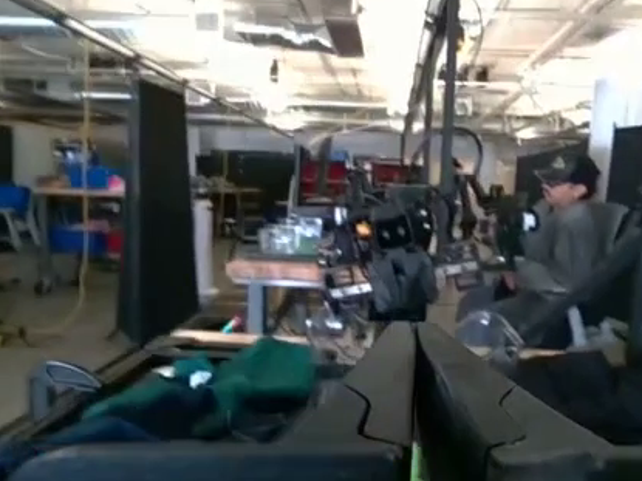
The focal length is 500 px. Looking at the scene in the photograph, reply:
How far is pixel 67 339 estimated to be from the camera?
3556 millimetres

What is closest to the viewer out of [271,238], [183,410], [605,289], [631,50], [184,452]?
[184,452]

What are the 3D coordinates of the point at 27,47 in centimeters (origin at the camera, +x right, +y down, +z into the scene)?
(-258.7, -171.0, 476.1)

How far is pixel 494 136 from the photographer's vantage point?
4.588 m

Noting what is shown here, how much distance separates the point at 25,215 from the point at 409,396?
5.523m

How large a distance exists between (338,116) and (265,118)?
72.0 centimetres

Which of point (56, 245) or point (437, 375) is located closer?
point (437, 375)

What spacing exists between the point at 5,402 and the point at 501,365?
9.565ft

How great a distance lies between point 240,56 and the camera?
16.240 ft

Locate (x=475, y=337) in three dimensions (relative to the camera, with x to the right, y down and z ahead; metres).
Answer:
(0.191, 0.120, 0.600)

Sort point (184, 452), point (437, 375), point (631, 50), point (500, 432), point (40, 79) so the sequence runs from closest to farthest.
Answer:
point (184, 452) < point (500, 432) < point (437, 375) < point (631, 50) < point (40, 79)

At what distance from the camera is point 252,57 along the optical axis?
4.946m

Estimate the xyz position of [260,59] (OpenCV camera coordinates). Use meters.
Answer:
(-0.563, -1.732, 4.945)

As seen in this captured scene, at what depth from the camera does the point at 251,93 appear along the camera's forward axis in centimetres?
507.2

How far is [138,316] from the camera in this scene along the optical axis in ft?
11.877

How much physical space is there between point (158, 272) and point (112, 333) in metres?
0.528

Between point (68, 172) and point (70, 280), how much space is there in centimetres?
101.7

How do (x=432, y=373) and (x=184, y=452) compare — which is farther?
(x=432, y=373)

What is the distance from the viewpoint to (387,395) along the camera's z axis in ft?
0.225

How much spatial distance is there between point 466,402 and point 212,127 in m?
5.361

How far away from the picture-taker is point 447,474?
7.5 cm

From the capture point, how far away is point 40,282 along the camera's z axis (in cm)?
478.6

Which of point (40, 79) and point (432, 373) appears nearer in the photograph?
point (432, 373)
